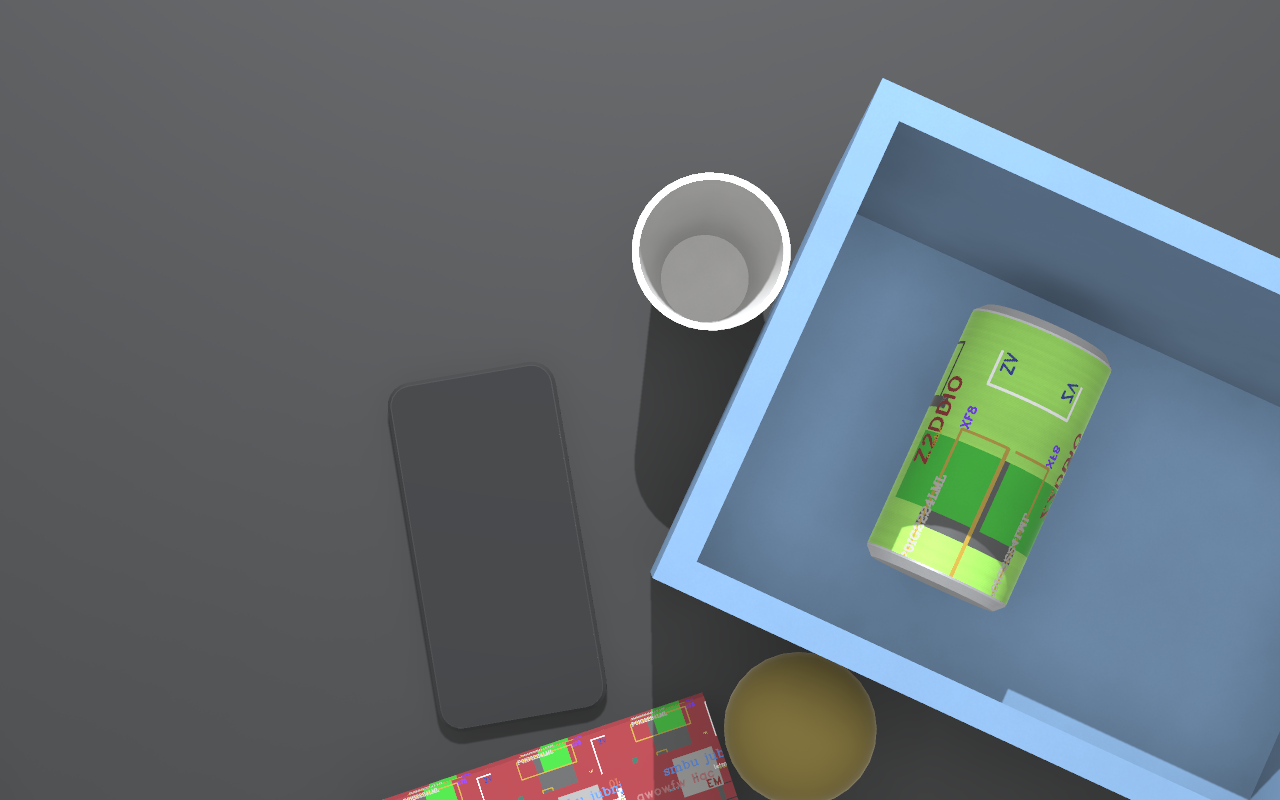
What does the can measure lengthwise?
around 0.123 m
In the real world, how wide is the can?
My estimate is 0.065 m.
Estimate depth: the cup.
That's 1.049 m.
